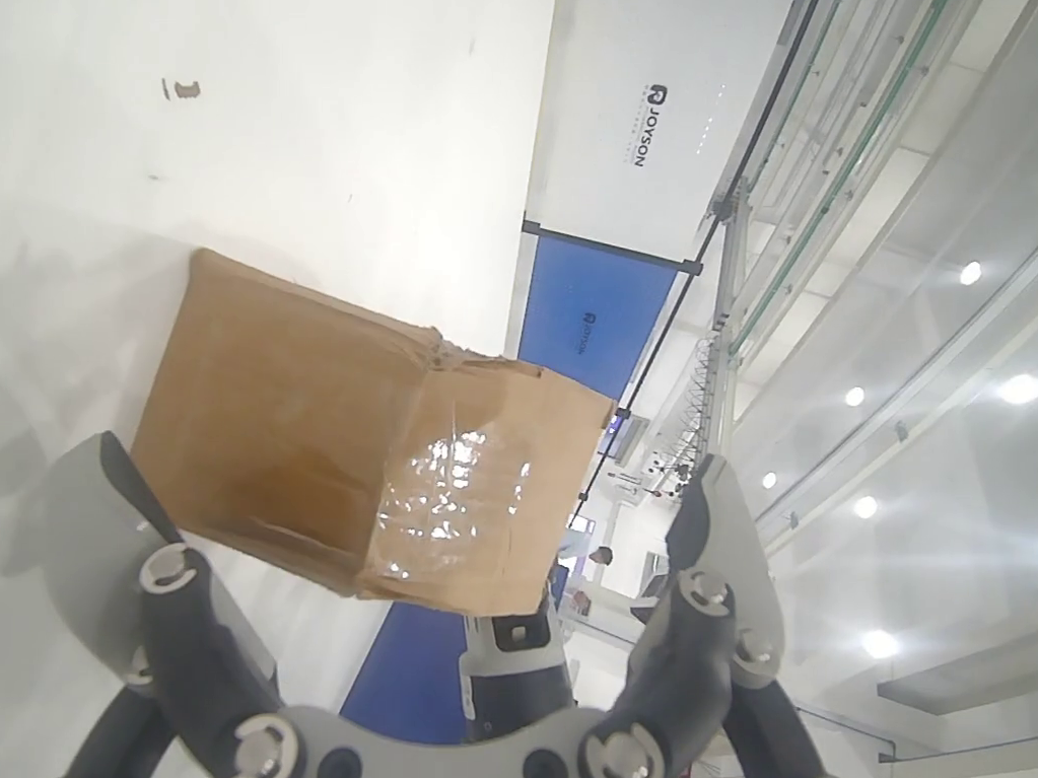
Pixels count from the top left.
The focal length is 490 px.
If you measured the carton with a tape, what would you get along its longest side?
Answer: 5.0 inches
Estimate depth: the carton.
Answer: 4.9 inches
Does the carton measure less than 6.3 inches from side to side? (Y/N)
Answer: Y
